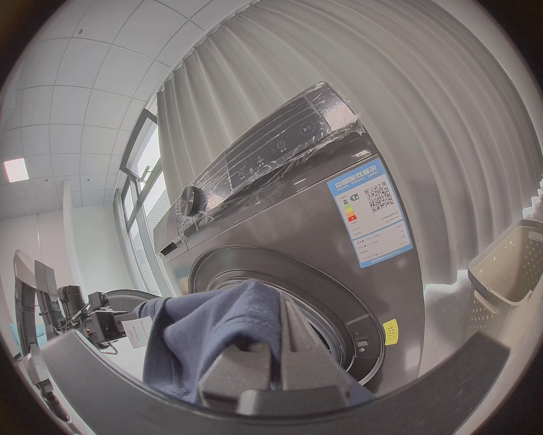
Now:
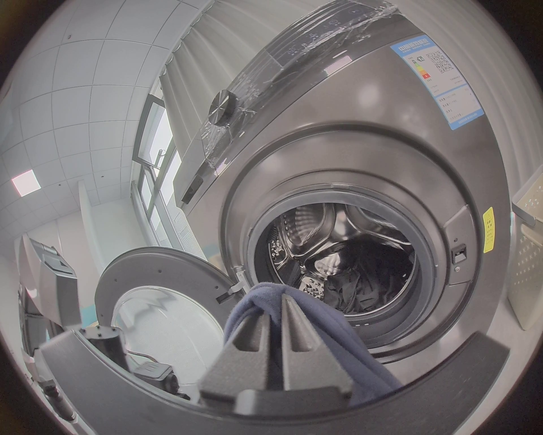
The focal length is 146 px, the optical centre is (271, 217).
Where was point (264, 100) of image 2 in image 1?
[219, 212]
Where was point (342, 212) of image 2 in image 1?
hidden
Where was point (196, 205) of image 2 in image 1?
[171, 260]
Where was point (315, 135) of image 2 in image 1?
[252, 251]
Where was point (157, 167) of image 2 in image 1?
[143, 181]
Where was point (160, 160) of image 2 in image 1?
[146, 175]
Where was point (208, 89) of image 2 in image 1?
[199, 124]
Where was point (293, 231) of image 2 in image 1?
hidden
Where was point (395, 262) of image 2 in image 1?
hidden
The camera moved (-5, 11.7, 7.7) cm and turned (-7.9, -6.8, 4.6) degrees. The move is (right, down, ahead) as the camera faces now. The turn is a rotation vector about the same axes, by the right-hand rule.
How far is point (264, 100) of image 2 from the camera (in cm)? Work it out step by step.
In image 1: (219, 212)
Lens distortion: too large to triangulate
Estimated depth ≈ 15.9 cm
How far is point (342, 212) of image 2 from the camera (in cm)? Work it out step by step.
In image 1: hidden, so can't triangulate
Estimated depth ≈ 41.9 cm
